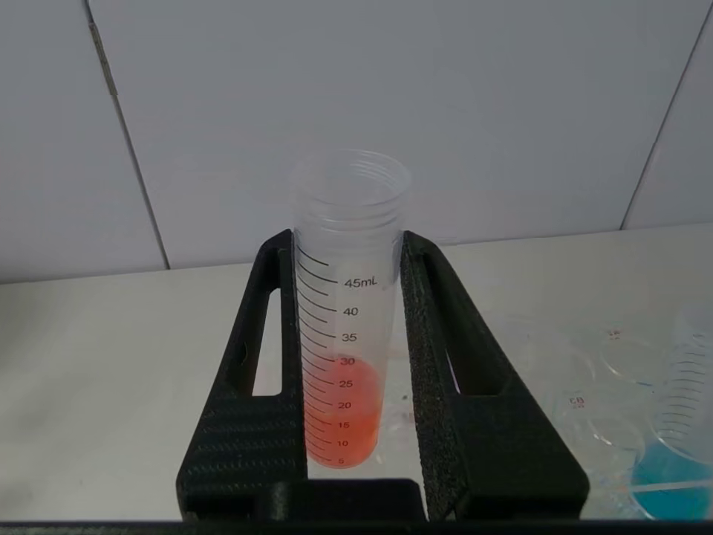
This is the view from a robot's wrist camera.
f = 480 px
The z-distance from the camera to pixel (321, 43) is 319 mm.
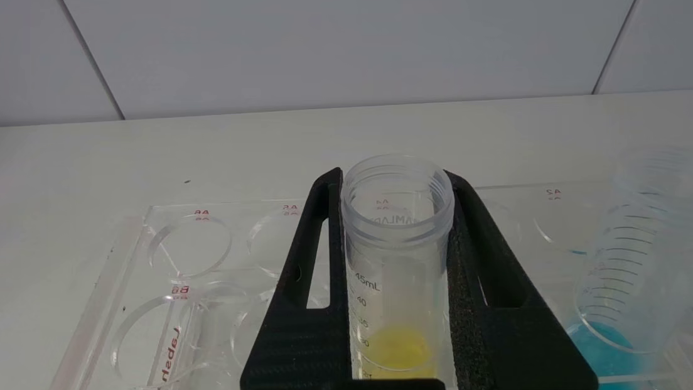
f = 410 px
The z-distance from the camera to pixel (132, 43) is 303 mm.
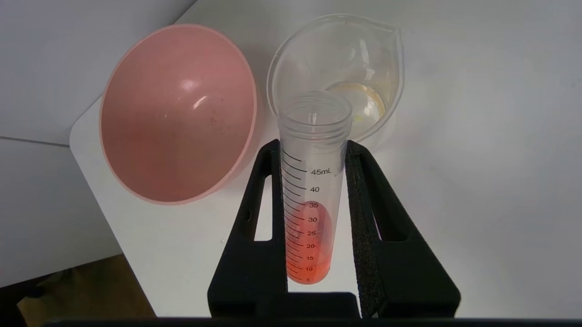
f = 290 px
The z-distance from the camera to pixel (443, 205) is 246 mm.
